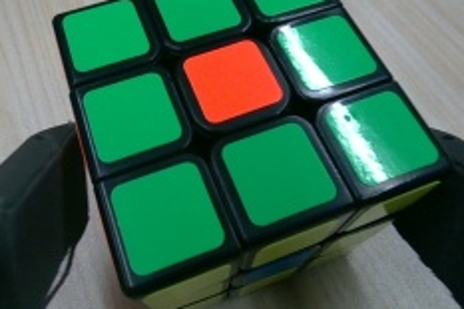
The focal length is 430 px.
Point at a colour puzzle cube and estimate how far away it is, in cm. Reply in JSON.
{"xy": [261, 148], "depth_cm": 7.2}
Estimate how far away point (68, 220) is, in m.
0.080
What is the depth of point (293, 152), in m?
0.072
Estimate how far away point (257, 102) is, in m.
0.076
